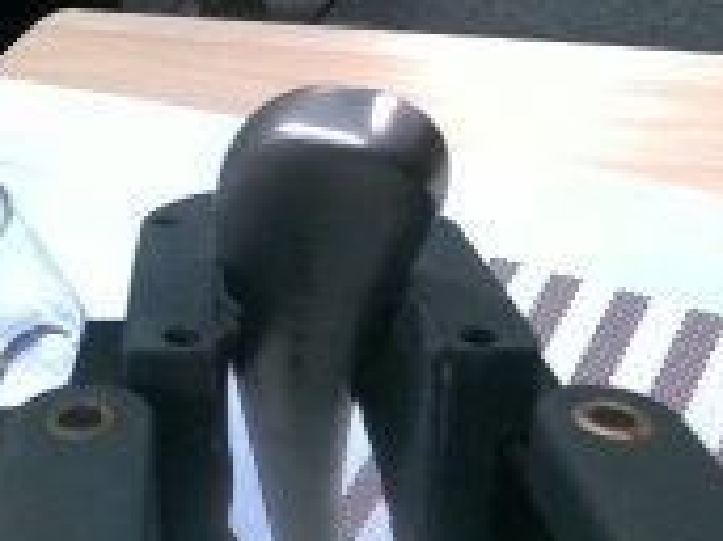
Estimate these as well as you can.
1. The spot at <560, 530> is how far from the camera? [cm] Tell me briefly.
Approximately 7.0 cm.
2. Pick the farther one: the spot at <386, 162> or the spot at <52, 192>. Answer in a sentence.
The spot at <52, 192> is the more distant one.
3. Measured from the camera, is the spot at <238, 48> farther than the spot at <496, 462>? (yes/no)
Yes.
